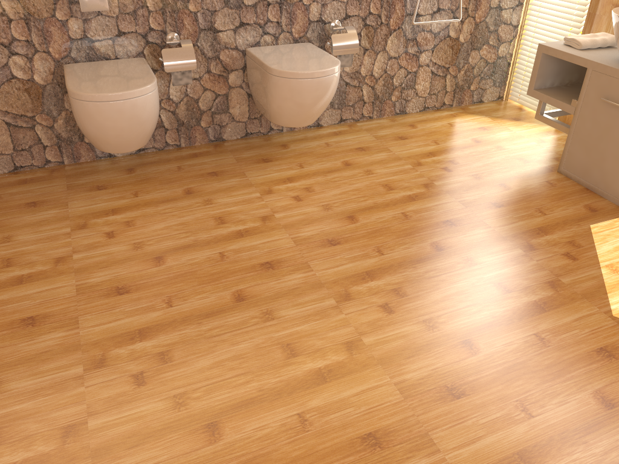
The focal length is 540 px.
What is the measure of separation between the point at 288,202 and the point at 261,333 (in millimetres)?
858

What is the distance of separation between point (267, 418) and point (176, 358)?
1.19 feet

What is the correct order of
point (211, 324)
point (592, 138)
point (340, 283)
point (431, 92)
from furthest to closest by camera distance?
point (431, 92) → point (592, 138) → point (340, 283) → point (211, 324)

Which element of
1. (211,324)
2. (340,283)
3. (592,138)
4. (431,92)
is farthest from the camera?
(431,92)

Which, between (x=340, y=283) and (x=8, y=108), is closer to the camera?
(x=340, y=283)

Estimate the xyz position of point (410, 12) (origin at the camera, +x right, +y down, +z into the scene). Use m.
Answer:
(0.57, -1.25, 3.05)

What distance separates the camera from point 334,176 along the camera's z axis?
2693 mm

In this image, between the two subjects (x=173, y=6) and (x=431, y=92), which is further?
(x=431, y=92)

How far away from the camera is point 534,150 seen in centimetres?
299

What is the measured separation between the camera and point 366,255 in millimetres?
2119

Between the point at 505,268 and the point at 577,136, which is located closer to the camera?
the point at 505,268

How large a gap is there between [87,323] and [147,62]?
4.69 feet

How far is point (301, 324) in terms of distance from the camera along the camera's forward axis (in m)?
1.78

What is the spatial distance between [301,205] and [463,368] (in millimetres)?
1099

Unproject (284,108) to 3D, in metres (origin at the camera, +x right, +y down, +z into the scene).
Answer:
(-0.12, -0.60, 2.61)

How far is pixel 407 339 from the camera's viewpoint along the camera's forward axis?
173cm

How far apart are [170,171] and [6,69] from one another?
0.84 m

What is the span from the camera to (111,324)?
1767 mm

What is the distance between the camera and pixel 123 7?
97.3 inches

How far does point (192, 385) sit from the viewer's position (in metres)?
1.56

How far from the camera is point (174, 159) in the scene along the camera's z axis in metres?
2.83

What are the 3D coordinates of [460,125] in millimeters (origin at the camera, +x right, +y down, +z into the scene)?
(926, -655, 3292)

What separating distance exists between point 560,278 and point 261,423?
126 centimetres
